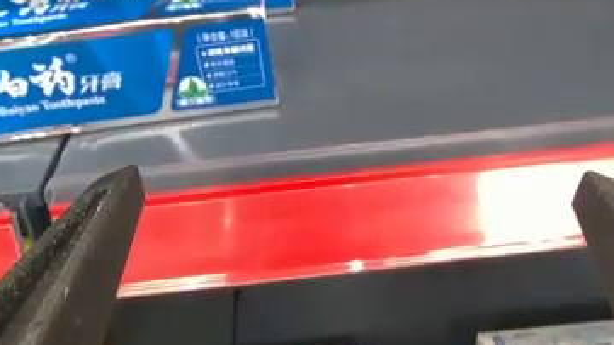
Please give distance of point (352, 169) from point (38, 101). In millimeters, please. Roughly is fine. Say it as you would aloud.
Answer:
One hundred thirty-eight millimetres.
Please give distance of point (26, 213) from point (574, 21). In millimeters, please. Roughly is fine. Say it as you would aloud.
Answer:
Two hundred eighty-six millimetres.
Please give distance of point (119, 43) from point (26, 192). In millimeters, please. Roughly is fine. Say it as you would aloud.
Answer:
Seventy-one millimetres.
what is distance of point (38, 101) to the camera
In millimeters, please. Roughly is fine. Say it as you would aloud.
Answer:
Two hundred forty-two millimetres.
At what distance from the camera does point (26, 192) appear, in millimeters? Roughly is fine. Say it as you would aloud.
Answer:
Two hundred twenty-two millimetres.
Checking: how far is point (574, 21) from my camera right now, in millimeters? Roughly is fine. Say it as you would aloud.
Answer:
Three hundred three millimetres.
